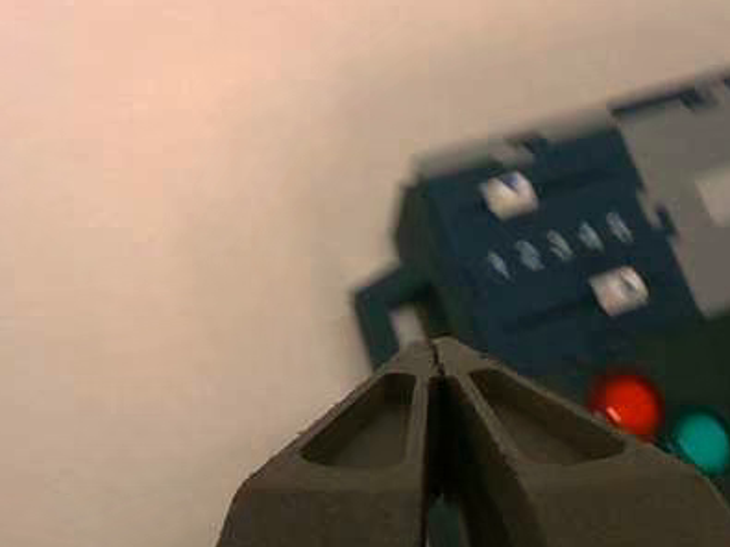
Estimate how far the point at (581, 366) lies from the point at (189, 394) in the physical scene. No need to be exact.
20 cm
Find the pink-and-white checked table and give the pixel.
not in view
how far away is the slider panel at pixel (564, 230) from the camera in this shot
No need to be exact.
37 cm
